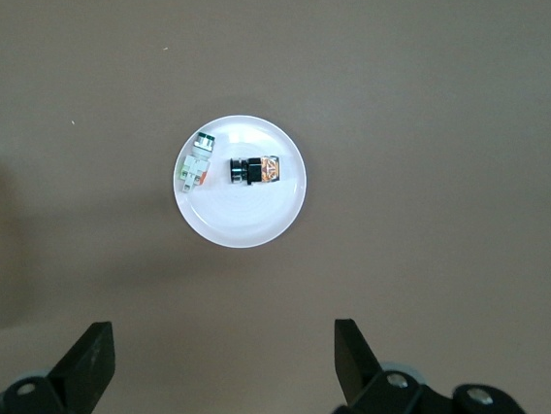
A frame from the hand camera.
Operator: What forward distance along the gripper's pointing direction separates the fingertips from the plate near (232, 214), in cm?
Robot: About 37.9 centimeters
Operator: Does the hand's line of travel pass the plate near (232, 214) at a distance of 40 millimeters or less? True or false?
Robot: True
